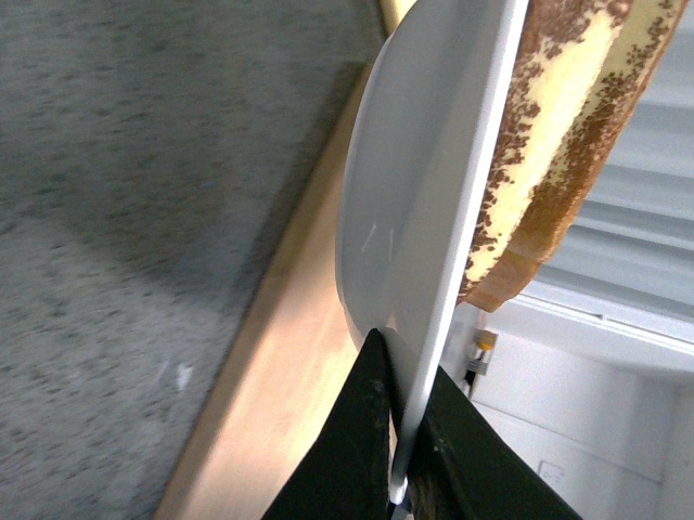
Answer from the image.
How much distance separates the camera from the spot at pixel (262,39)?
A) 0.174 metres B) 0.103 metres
A

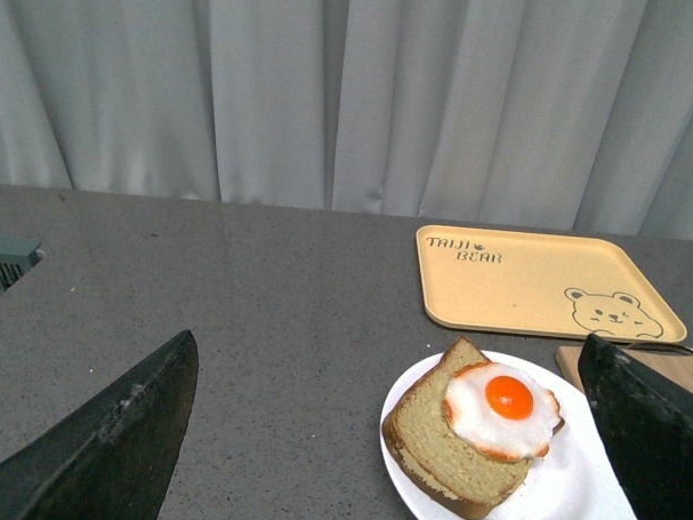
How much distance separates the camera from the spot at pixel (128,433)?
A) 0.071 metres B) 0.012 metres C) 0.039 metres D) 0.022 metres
A

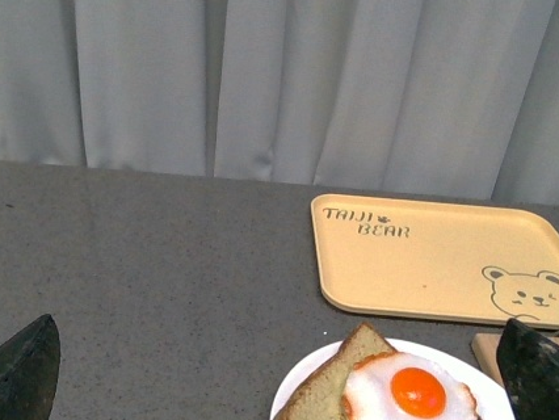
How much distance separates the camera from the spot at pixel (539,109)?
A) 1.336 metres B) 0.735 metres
B

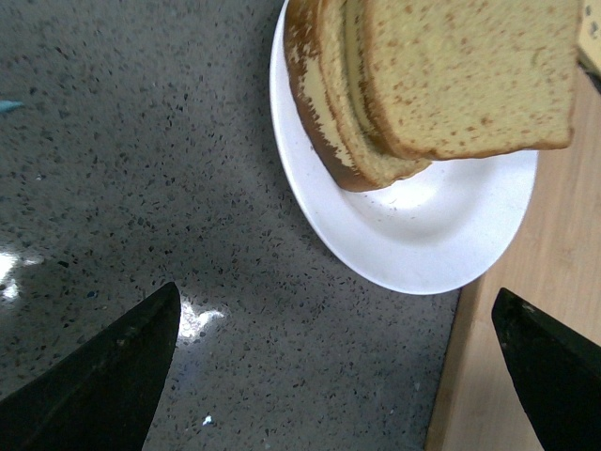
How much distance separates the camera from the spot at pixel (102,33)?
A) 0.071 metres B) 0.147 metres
B

